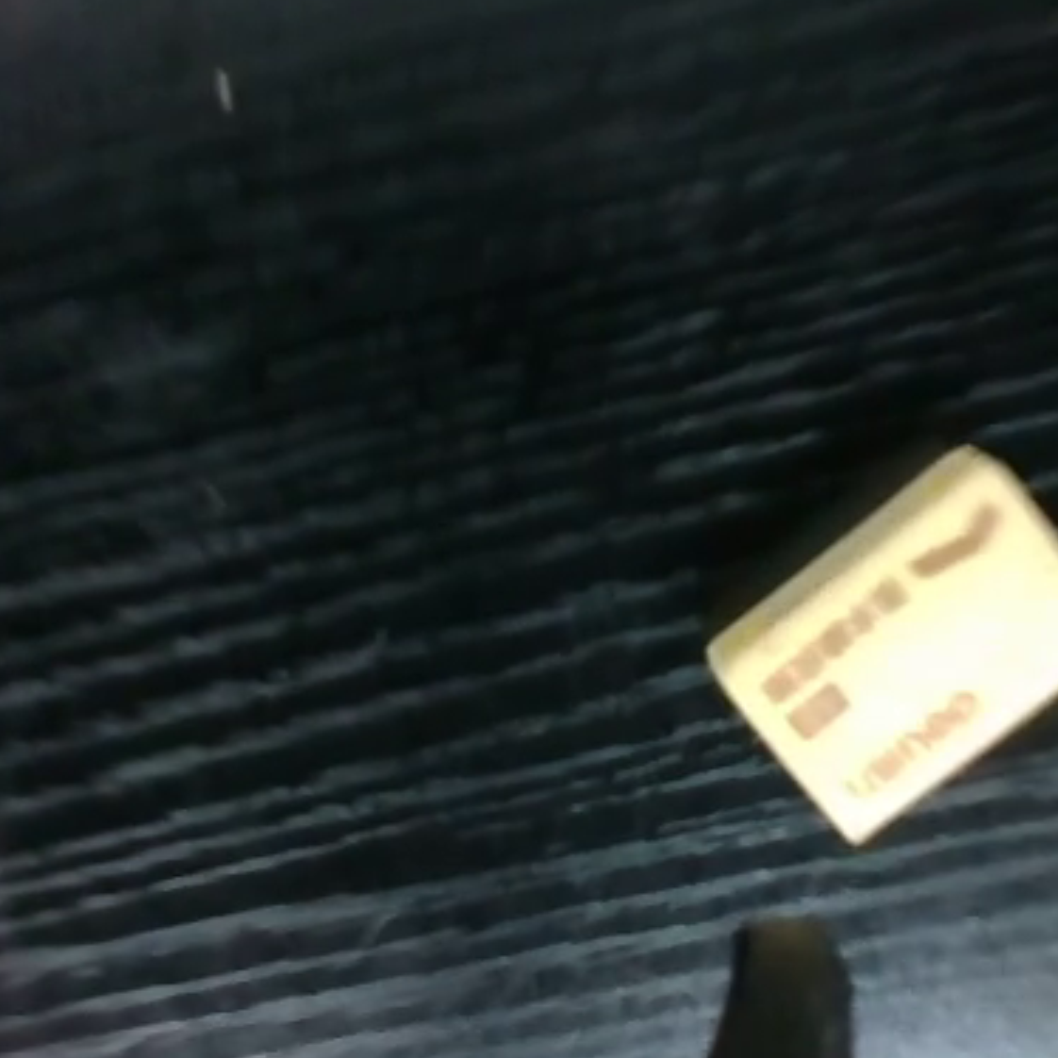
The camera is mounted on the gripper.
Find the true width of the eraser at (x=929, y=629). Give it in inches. 1.3
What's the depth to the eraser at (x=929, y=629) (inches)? 6.4
